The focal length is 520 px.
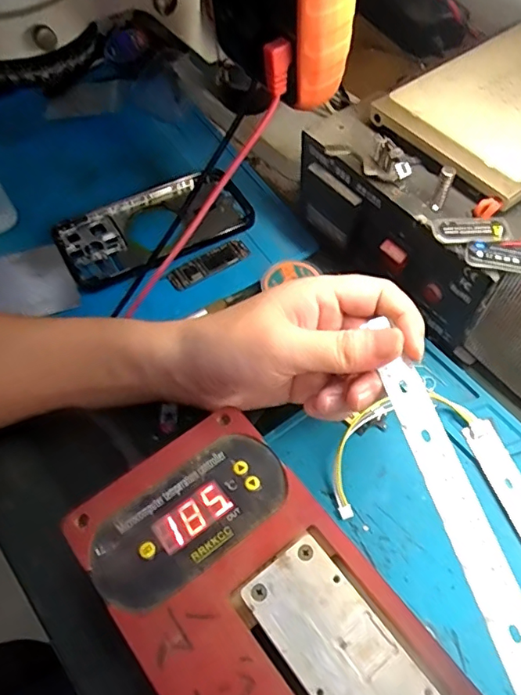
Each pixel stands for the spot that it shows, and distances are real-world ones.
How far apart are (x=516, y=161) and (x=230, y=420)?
0.730 ft

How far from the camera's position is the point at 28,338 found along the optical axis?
0.29m

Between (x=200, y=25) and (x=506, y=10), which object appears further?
(x=506, y=10)

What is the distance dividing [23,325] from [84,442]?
2.89 inches

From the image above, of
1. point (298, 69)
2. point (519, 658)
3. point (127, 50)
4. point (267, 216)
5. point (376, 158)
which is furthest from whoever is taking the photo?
point (127, 50)

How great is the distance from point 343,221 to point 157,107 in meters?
0.25

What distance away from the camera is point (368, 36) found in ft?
1.56

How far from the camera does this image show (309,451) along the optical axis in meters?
0.32

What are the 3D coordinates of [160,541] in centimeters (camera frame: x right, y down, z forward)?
(-4.6, 8.9, 23.9)

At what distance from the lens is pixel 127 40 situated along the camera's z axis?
20.76 inches

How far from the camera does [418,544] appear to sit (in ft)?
0.94

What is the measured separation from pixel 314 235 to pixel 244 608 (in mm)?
269

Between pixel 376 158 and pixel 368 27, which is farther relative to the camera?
pixel 368 27

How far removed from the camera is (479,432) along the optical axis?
31.1 centimetres

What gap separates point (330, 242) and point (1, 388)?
9.24 inches

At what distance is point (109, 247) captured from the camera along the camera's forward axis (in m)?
0.41

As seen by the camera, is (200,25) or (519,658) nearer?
(519,658)

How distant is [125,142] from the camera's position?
1.590 ft

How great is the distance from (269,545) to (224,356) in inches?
3.61

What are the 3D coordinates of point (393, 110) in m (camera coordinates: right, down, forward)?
(0.085, -0.149, 0.330)

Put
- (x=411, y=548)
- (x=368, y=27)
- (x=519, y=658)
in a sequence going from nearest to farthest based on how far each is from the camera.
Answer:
1. (x=519, y=658)
2. (x=411, y=548)
3. (x=368, y=27)

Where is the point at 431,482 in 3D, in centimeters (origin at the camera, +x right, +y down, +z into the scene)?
(7.7, 6.1, 22.9)

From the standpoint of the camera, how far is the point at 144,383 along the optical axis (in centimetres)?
28.8
